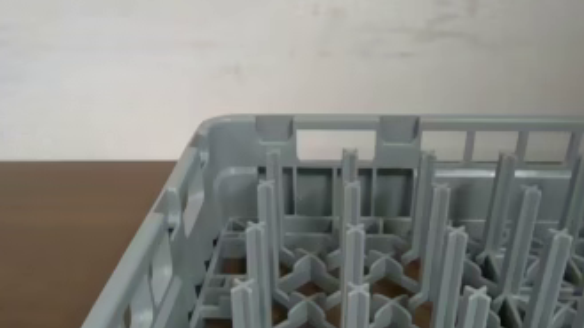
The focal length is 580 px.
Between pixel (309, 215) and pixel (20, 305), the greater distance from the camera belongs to pixel (309, 215).
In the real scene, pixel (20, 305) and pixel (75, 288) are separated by 3.9 cm, point to point.
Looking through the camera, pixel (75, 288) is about 41.9 cm away.
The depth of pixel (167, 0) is 57.5 cm.
